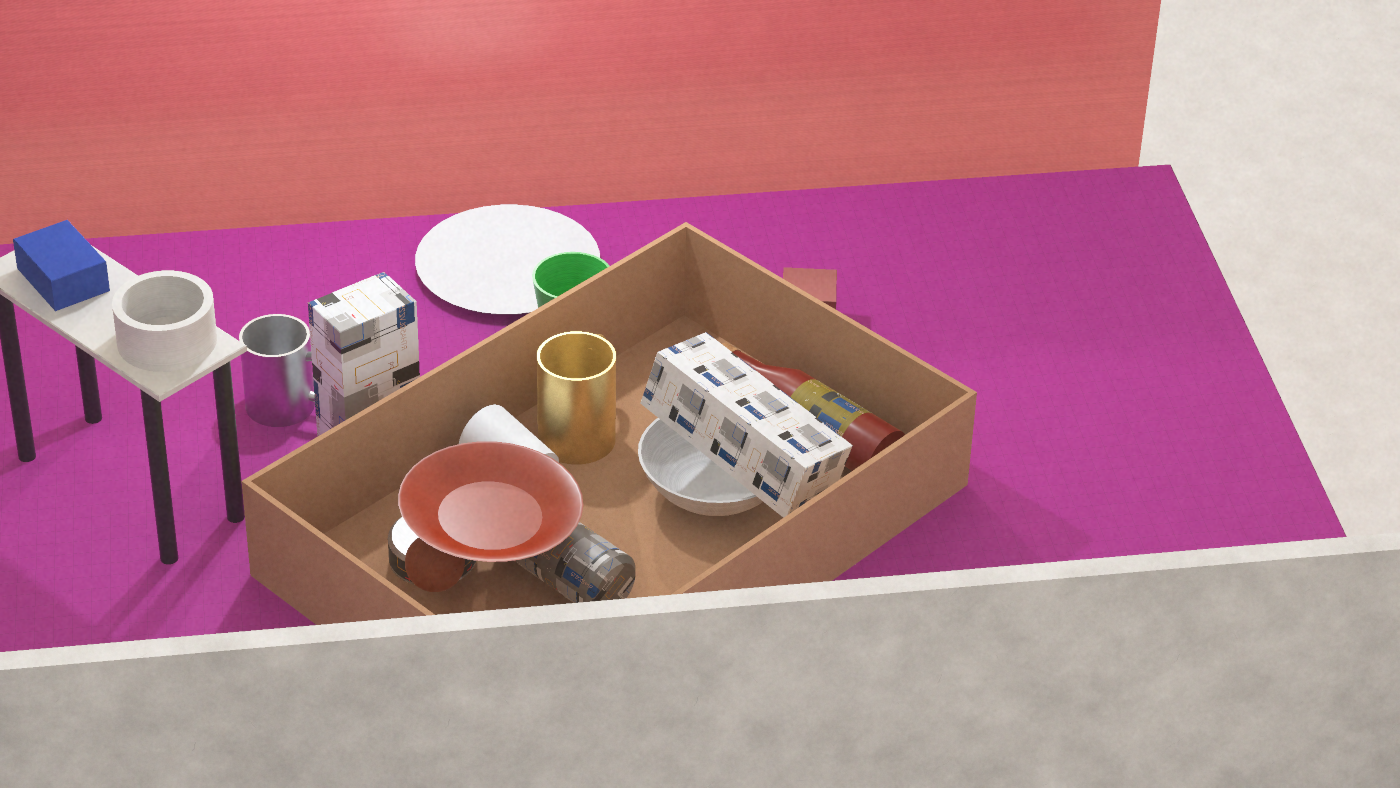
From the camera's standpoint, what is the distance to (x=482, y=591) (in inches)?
115.30

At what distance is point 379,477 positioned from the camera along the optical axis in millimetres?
3012

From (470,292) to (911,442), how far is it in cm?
59.0

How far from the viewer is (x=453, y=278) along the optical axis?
130.38 inches

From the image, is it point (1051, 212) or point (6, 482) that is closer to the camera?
point (6, 482)

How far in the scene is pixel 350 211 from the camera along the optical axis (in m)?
3.57

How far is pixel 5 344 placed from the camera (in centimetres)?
297.3

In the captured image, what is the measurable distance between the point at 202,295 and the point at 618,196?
85.8cm

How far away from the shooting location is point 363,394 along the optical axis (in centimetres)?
302.2

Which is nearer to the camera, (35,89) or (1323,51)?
(35,89)

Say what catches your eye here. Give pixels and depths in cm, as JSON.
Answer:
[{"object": "block", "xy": [61, 265], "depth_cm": 289.0}, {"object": "box", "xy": [744, 423], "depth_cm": 293.3}]

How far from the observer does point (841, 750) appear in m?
2.54

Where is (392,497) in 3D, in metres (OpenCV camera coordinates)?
(-0.306, 0.103, 3.033)

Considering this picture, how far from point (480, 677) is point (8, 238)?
4.351 feet

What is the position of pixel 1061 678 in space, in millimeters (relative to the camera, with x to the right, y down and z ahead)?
(299, 235, 2520)

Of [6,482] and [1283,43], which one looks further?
[1283,43]

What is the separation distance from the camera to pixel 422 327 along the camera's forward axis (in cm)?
325.4

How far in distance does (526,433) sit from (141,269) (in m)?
0.56
